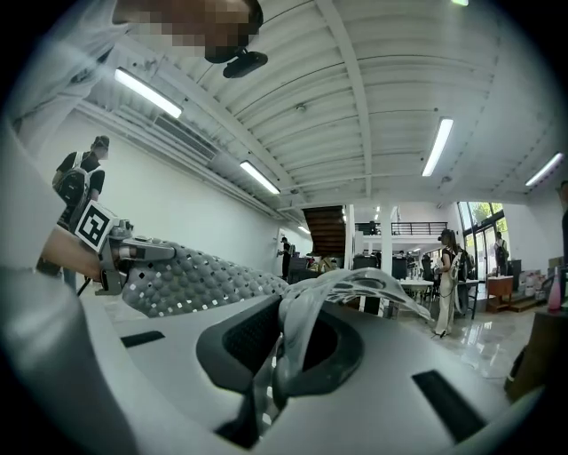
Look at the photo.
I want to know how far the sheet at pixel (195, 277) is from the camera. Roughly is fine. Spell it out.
Twenty-four centimetres.
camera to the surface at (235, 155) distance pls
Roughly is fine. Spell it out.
Two hundred forty-one centimetres.
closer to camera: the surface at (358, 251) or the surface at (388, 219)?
The surface at (388, 219).
